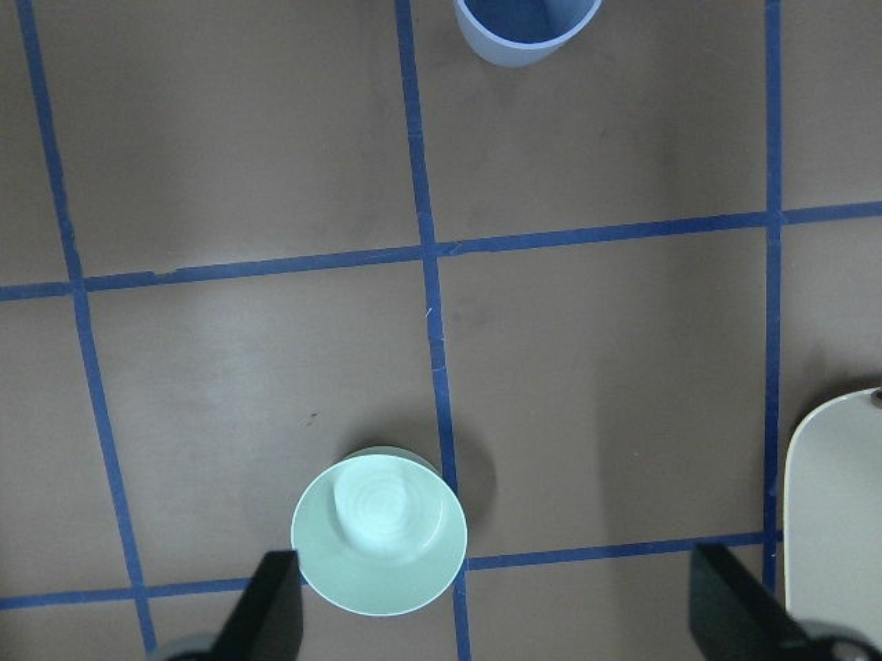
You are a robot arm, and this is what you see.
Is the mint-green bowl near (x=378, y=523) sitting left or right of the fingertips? Left
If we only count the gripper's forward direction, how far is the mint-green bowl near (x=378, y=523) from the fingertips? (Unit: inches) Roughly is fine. Roughly 12 in
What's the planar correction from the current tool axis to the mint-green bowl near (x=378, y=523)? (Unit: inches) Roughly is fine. Left: 2 in, down: 5 in
